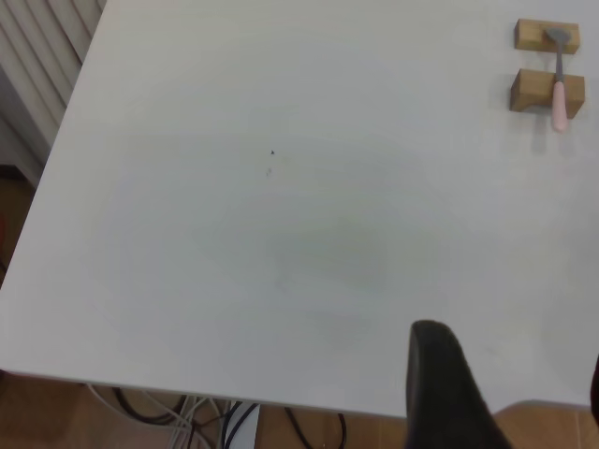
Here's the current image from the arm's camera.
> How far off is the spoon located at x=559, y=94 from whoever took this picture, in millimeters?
535
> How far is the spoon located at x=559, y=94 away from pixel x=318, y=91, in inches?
8.9
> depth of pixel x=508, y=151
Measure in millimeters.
547
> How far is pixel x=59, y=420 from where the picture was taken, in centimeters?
149.7
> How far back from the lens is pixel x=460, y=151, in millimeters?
549
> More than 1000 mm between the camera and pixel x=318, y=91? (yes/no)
no
